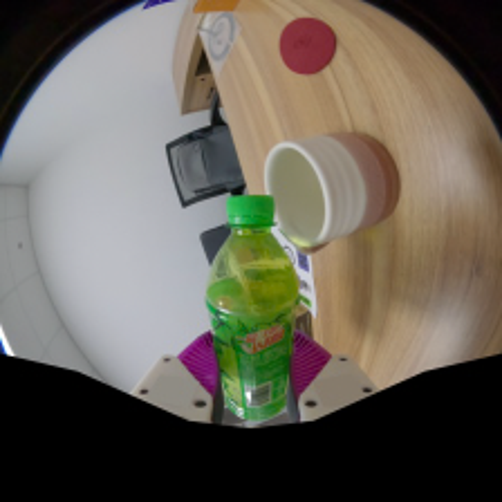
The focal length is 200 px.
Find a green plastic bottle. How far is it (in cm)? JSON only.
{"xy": [252, 294], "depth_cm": 9.1}
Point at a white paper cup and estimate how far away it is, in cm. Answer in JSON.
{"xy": [326, 189], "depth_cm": 9.3}
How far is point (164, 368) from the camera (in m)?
0.082
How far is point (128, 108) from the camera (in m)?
1.036
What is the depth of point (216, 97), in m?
0.716
